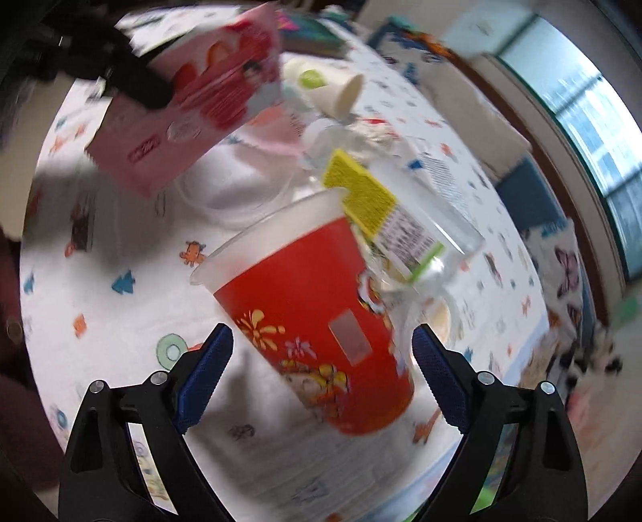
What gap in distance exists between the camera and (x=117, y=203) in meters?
0.131

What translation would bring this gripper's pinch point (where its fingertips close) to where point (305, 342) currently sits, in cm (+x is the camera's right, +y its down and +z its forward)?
(-0.8, -0.5, -4.0)

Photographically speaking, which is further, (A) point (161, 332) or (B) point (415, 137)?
(B) point (415, 137)

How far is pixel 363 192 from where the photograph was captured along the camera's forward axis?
0.149 meters

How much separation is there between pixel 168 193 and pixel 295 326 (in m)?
0.141

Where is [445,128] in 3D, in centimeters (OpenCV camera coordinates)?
(25.7, -27.2, 41.8)

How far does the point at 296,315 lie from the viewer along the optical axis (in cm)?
8.8

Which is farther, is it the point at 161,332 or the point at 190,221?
the point at 190,221

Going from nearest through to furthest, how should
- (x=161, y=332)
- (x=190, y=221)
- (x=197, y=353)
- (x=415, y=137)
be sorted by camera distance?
(x=197, y=353) → (x=161, y=332) → (x=190, y=221) → (x=415, y=137)

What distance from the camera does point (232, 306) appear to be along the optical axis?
9.2 cm

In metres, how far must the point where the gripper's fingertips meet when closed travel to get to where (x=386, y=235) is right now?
0.064

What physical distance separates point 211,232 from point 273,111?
0.104 m

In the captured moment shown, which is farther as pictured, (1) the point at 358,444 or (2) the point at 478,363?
(2) the point at 478,363

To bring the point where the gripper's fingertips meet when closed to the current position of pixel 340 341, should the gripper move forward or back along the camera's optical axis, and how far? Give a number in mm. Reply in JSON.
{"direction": "back", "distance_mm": 39}

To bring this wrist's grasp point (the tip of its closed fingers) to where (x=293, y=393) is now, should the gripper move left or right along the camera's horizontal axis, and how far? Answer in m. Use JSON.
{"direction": "left", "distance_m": 0.019}

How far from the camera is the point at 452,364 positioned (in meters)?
0.078

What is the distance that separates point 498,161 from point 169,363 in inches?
46.79

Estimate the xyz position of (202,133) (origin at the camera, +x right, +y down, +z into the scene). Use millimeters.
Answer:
(-71, -75, 121)

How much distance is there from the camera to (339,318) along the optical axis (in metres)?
0.090

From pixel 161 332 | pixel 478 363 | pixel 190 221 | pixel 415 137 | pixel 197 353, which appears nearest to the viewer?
pixel 197 353

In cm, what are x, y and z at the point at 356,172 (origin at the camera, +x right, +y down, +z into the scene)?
(2.1, -5.4, 14.9)

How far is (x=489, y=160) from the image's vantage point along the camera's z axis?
819 millimetres

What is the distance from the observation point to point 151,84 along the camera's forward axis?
2.98 inches

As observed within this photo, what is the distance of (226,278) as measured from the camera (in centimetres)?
8.6

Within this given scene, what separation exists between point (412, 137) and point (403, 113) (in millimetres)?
70

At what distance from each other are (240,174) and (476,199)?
35.2cm

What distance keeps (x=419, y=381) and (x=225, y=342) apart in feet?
0.502
